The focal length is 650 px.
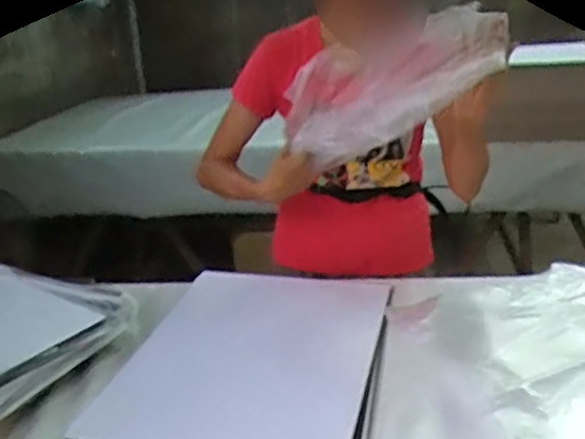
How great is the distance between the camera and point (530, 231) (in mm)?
2543

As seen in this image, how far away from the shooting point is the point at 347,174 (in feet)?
3.983

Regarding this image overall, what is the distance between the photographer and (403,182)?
4.035 ft

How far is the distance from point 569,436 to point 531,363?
0.514 ft

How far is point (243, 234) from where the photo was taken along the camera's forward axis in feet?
8.548

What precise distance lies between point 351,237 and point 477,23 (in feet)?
1.570

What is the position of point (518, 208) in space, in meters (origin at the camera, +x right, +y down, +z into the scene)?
(0.899, -0.042, 2.568)

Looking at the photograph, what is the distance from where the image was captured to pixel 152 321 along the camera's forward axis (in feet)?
3.888

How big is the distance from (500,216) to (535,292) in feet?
5.031

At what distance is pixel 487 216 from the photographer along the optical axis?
256.3 centimetres

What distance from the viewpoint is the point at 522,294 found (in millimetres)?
1149

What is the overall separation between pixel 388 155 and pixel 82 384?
65.4cm

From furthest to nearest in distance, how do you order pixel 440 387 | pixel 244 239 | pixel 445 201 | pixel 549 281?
pixel 244 239, pixel 445 201, pixel 549 281, pixel 440 387

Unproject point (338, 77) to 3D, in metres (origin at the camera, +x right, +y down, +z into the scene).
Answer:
(0.074, -0.231, 1.053)

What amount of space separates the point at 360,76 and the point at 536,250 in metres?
1.770

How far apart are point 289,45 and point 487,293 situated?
574 millimetres

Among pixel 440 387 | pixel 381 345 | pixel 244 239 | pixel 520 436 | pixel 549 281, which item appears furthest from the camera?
pixel 244 239

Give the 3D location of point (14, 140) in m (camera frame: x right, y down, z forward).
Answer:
(-0.869, -0.246, 2.025)

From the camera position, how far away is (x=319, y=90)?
42.08 inches

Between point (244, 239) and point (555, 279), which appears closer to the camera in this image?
point (555, 279)

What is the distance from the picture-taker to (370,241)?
4.243ft

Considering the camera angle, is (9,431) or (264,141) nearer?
(9,431)

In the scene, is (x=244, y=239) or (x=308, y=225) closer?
(x=308, y=225)
